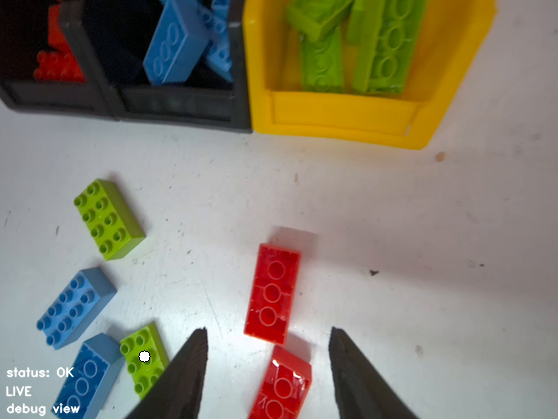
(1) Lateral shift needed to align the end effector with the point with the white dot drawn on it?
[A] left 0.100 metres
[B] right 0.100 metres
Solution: A
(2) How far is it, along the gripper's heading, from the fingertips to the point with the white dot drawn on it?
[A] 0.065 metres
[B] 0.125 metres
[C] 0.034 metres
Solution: A
